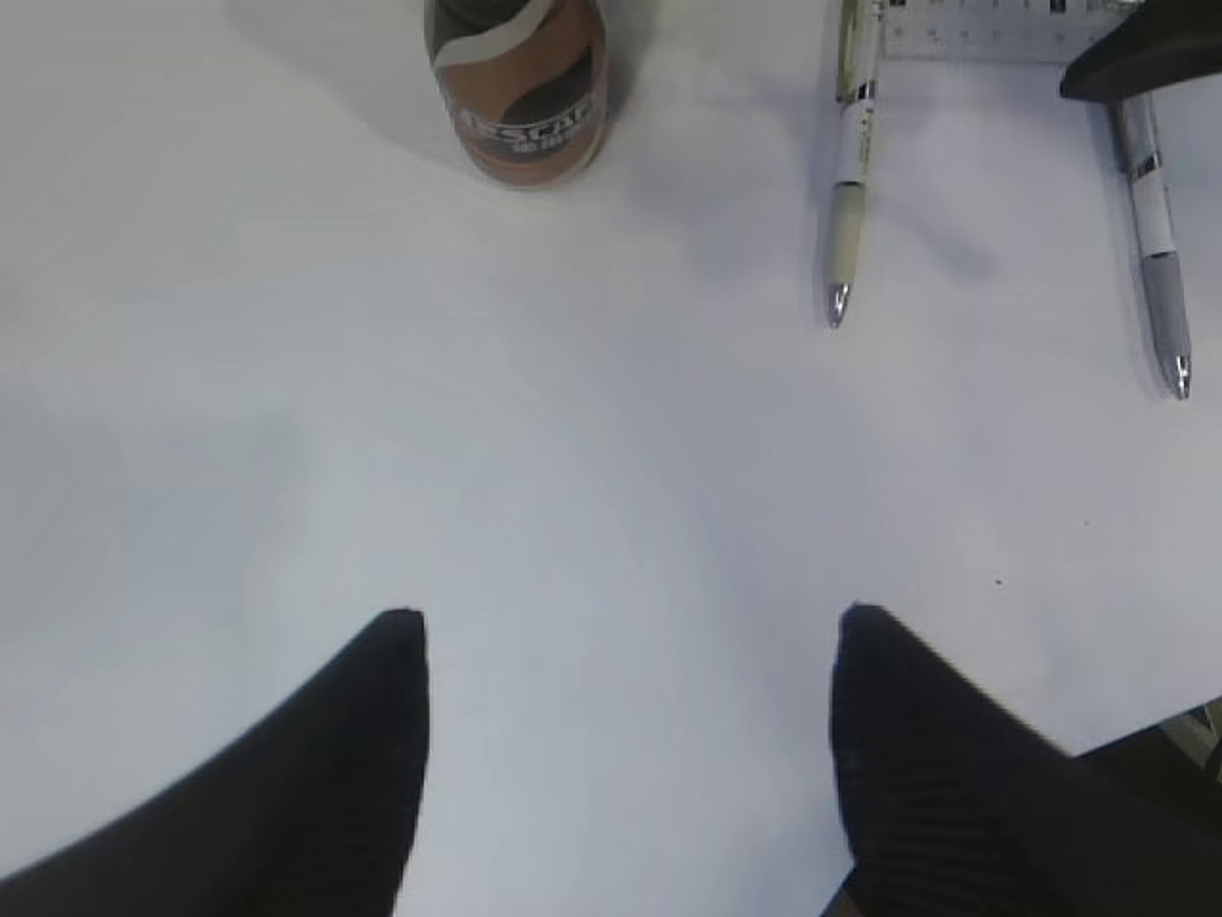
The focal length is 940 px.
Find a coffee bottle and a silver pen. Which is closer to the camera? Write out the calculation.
Coffee bottle: at (520, 65), depth ≈ 27.0 cm
Silver pen: at (837, 266), depth ≈ 35.9 cm
Depths: 27.0 < 35.9
Closer: coffee bottle
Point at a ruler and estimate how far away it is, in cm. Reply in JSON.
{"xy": [927, 29], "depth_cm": 37.3}
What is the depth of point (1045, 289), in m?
0.364
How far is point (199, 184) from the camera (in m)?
0.364
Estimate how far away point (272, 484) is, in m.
0.354
